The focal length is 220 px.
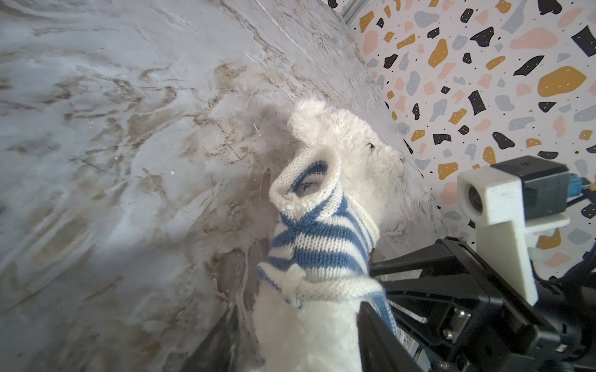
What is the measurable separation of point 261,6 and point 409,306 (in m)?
0.46

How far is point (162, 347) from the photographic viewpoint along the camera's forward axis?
131 millimetres

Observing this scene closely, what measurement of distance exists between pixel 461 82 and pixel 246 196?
2.149 ft

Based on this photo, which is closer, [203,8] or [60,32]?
[60,32]

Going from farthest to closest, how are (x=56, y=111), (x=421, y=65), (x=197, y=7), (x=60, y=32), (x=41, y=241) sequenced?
1. (x=421, y=65)
2. (x=197, y=7)
3. (x=60, y=32)
4. (x=56, y=111)
5. (x=41, y=241)

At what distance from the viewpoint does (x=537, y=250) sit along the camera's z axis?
519 mm

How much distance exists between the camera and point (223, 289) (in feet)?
0.55

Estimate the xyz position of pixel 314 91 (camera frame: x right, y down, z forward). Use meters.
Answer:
(0.029, -0.153, 0.385)

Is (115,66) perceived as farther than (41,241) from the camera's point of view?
Yes

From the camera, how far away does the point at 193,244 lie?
0.17 m

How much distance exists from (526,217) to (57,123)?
1.004 ft

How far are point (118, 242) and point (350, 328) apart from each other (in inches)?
5.87

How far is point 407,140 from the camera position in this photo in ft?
2.20

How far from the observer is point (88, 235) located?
0.431 ft

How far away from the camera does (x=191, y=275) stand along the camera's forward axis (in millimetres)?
157

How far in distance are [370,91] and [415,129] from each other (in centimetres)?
19.3

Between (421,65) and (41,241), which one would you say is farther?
(421,65)

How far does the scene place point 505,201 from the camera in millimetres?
133

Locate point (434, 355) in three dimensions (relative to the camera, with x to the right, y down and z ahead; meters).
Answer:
(0.107, 0.125, 0.164)

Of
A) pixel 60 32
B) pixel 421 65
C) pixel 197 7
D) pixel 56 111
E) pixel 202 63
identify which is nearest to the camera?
pixel 56 111

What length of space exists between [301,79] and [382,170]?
0.781 feet

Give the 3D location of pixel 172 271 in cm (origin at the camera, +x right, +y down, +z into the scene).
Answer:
(-8.8, 5.7, 15.1)

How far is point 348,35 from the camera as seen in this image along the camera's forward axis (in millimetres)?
656
